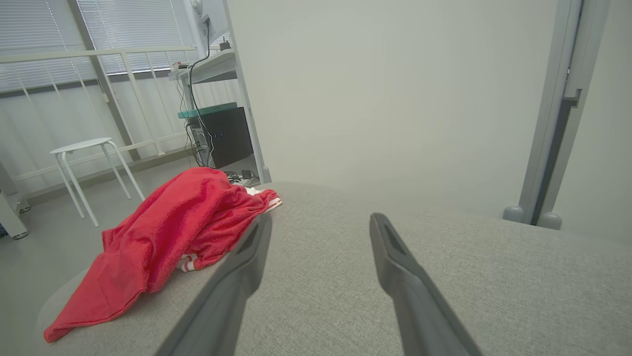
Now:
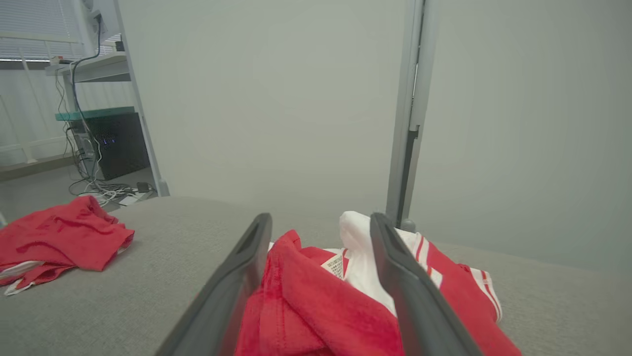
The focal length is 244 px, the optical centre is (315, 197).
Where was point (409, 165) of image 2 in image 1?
[559, 143]
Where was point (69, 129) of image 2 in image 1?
[188, 125]
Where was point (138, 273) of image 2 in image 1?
[273, 257]
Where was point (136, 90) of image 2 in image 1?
[243, 84]
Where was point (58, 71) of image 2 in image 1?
[178, 75]
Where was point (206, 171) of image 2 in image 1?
[304, 158]
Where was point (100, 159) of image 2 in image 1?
[212, 150]
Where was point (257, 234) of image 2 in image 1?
on the gripper
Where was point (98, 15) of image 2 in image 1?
[206, 19]
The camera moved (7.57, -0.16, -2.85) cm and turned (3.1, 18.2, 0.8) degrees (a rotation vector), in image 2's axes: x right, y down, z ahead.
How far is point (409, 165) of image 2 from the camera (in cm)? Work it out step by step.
Same point in image 1: (559, 143)
Lens distortion: too large to triangulate
Estimated depth ≈ 65.3 cm
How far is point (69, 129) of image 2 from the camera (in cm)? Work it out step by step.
Same point in image 1: (188, 125)
Lens distortion: too large to triangulate
Estimated depth ≈ 151.9 cm
